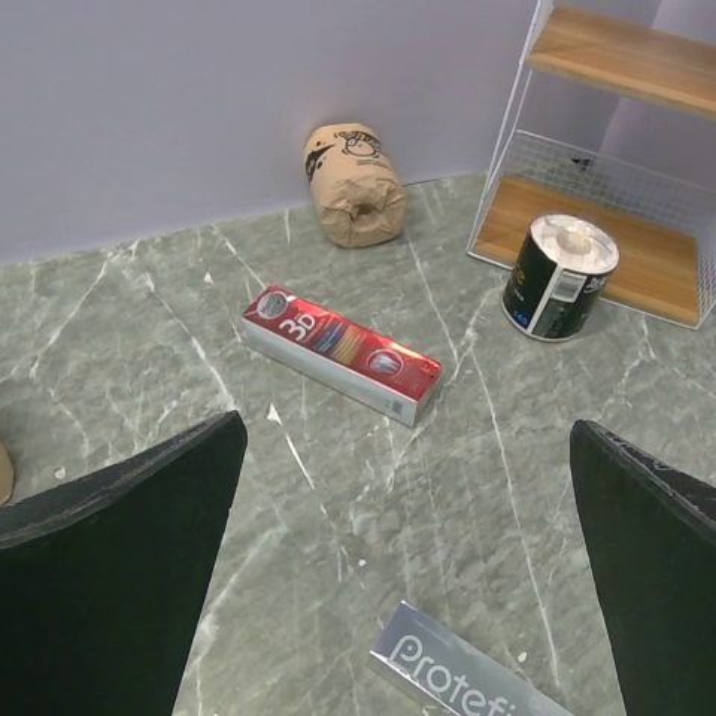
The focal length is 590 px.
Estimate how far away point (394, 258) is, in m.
0.709
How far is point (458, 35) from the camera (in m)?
0.701
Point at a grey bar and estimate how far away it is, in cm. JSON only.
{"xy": [452, 671], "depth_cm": 39.2}
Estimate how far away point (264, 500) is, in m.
0.487
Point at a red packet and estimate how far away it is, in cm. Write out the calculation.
Position in the image: (339, 355)
Endpoints: (248, 308), (429, 397)
Size in pixels = sqrt((429 - 248)**2 + (397 - 308)**2) = 202 px
Real size ~ 19.9 cm
Distance from the camera = focal length * real size / size in pixels = 590 * 19.9 / 202 = 58.1 cm
